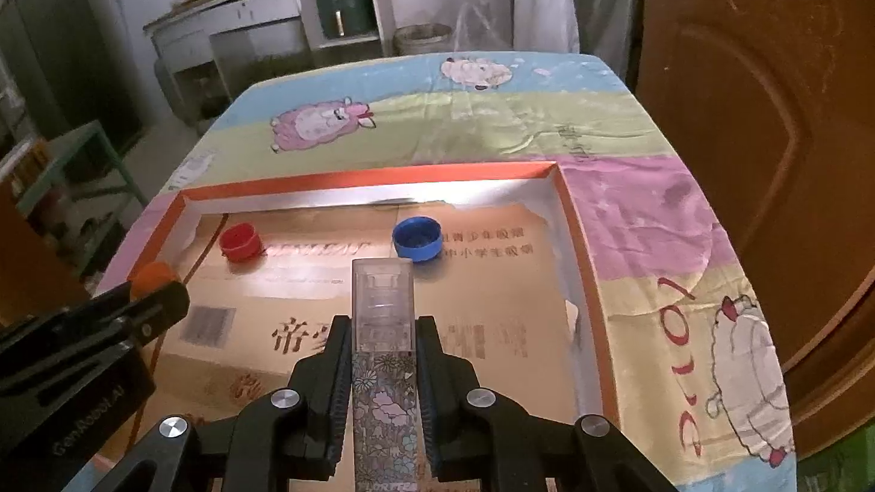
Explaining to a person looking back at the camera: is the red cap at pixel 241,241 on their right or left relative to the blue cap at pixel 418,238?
right
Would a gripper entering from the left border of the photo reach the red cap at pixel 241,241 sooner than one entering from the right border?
yes
